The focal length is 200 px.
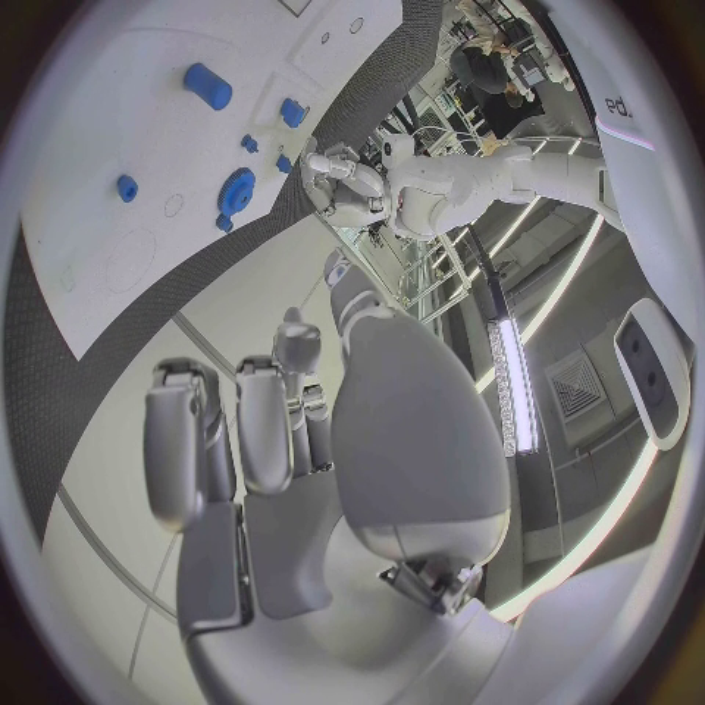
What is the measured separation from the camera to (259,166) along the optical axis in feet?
0.76

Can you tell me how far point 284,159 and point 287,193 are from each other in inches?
5.99

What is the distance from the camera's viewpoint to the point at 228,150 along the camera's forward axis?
6.16 inches

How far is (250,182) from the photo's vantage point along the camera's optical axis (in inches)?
8.78

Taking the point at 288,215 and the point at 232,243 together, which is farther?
the point at 288,215

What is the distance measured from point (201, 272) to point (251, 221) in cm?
12.8

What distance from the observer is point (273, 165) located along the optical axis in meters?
0.26

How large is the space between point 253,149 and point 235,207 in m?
0.07

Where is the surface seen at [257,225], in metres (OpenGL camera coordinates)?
(-0.199, 0.232, -0.390)

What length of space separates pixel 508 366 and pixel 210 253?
0.81 meters

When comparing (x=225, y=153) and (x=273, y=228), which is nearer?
(x=225, y=153)

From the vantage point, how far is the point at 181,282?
9.85 inches

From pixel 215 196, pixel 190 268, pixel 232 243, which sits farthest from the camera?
pixel 232 243

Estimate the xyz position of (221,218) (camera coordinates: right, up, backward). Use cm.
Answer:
(-18.3, 15.9, -23.2)

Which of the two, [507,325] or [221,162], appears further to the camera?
[507,325]

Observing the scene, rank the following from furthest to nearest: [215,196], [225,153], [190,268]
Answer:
[190,268] → [215,196] → [225,153]

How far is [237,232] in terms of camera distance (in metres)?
0.33

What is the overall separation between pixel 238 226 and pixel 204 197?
14.0 cm

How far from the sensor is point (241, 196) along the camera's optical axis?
0.717 feet

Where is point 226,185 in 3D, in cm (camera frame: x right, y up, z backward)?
(-15.3, 17.3, -19.4)

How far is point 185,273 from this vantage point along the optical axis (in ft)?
0.82

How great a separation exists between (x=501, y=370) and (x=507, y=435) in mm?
167

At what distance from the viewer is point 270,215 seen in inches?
16.25
